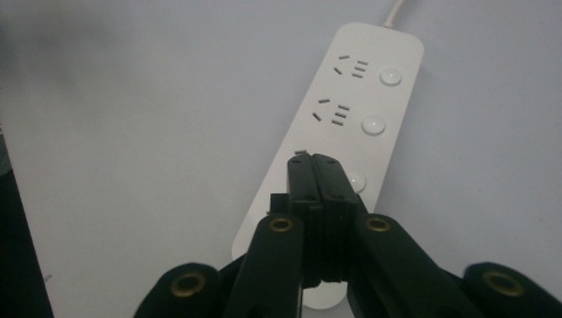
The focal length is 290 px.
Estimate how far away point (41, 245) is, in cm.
20.2
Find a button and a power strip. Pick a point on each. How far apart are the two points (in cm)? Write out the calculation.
Button: at (373, 125), depth ~ 18.5 cm
Power strip: at (346, 123), depth ~ 18.9 cm
Gap in the image plane ~ 1.6 cm
Depth gap = 18.9 - 18.5 = 0.4 cm
Distance = sqrt(gap in the image plane**2 + depth gap**2) = sqrt(1.6**2 + 0.4**2) = 1.6 cm
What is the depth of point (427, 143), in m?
0.212
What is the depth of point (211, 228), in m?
0.198
